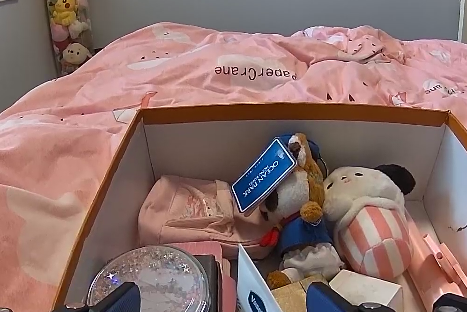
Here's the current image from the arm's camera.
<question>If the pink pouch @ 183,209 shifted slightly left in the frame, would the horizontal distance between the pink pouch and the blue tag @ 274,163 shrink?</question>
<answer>No</answer>
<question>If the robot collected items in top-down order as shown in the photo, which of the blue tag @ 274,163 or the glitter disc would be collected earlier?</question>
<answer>The blue tag</answer>
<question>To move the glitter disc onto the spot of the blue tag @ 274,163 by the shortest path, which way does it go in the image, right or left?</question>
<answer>Right</answer>
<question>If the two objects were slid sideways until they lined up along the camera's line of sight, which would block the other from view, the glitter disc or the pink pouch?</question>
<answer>The glitter disc</answer>
